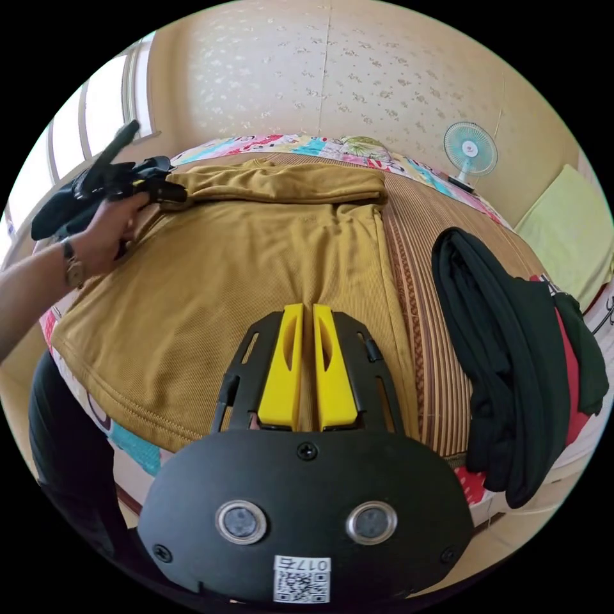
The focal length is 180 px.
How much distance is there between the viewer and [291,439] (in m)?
0.05

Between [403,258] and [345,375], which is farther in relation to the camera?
[403,258]

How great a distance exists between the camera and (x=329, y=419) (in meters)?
0.06

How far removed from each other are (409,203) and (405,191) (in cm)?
12.3

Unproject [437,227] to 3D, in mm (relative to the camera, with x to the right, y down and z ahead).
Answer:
(305, -204, 329)

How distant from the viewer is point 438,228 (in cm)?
32.6

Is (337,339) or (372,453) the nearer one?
(372,453)

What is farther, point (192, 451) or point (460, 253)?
point (460, 253)

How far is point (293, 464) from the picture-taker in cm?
4.1

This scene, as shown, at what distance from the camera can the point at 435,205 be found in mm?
421

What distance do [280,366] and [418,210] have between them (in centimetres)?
51.1

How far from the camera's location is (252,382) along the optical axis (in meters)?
0.07

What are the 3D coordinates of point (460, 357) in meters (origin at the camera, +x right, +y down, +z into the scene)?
(0.152, 0.044, 0.138)

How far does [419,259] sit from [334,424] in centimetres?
26.4

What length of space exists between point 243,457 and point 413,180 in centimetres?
93.6

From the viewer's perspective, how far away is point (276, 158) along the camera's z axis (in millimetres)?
535

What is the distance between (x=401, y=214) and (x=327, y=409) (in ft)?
1.36

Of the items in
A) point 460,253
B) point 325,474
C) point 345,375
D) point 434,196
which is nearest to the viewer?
point 325,474

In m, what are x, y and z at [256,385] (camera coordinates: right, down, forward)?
(-0.022, 0.030, 0.071)

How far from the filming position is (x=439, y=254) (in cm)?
19.8

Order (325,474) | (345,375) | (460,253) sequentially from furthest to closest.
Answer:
(460,253)
(345,375)
(325,474)

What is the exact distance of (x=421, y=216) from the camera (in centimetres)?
34.7

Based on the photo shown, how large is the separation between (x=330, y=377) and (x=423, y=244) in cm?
30.6
